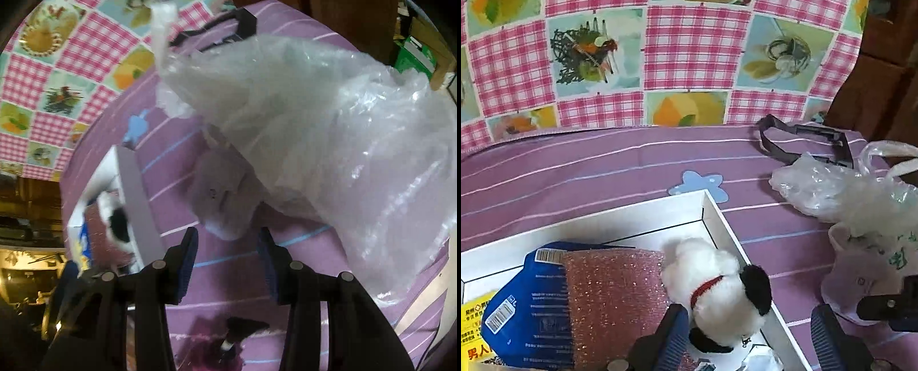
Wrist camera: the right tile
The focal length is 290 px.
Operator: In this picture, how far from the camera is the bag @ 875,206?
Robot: Close to 22.5cm.
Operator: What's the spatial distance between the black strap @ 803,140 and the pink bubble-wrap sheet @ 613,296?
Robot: Estimated: 34.1cm.
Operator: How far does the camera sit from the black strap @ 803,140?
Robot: About 40.4cm from the camera.
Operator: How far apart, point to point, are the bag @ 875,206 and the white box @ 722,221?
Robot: I'd say 14.2cm.
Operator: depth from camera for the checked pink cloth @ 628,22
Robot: About 30.8cm from the camera.
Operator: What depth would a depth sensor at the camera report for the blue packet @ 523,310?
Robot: That's 18.2cm.
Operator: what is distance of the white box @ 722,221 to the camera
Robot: Close to 23.4cm.
